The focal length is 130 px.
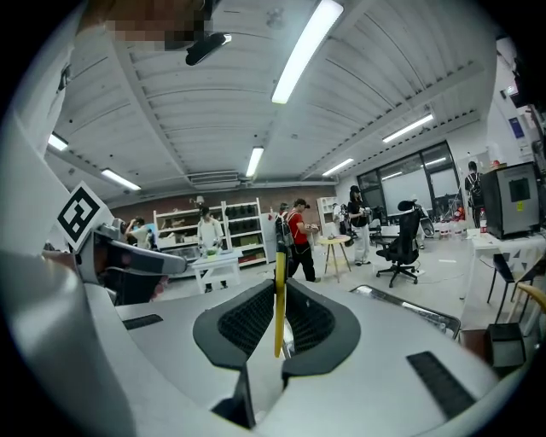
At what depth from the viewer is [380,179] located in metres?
3.742

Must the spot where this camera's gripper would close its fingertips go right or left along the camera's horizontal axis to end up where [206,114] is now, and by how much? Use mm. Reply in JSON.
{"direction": "left", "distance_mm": 1061}

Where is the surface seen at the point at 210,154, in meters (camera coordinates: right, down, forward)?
(-1.495, -1.400, 2.475)

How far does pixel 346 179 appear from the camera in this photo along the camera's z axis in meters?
4.832

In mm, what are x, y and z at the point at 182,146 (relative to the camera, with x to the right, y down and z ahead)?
(-1846, -1383, 1974)

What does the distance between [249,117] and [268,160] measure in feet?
5.172

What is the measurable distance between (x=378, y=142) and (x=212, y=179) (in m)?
4.645

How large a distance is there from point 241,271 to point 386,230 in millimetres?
4535

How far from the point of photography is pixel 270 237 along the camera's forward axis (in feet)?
12.329

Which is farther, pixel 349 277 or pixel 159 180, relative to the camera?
pixel 159 180

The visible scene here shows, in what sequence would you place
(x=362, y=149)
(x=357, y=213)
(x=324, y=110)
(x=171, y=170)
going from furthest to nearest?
(x=362, y=149), (x=171, y=170), (x=357, y=213), (x=324, y=110)

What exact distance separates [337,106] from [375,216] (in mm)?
3679

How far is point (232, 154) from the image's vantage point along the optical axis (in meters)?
2.668

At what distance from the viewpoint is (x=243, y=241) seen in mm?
3648

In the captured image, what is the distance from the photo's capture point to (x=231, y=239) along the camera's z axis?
3.608 m

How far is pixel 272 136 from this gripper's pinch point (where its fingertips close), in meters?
2.370

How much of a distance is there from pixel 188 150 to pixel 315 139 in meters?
2.719

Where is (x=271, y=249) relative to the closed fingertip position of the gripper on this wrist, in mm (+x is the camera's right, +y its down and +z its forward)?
(-189, 889, 3628)

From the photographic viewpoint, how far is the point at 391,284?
1311mm

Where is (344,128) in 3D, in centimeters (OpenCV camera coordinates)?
(137.5, -186.9, 221.0)

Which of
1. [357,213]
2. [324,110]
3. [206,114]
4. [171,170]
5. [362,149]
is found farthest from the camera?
[362,149]

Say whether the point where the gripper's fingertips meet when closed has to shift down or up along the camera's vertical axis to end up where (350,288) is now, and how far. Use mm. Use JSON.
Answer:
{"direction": "down", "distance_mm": 1001}

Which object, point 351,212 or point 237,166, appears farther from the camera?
point 237,166

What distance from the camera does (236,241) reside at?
143.86 inches

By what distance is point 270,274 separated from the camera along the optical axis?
9.237 ft

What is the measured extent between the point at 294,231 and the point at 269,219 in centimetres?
186.8

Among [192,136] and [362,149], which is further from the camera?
[362,149]
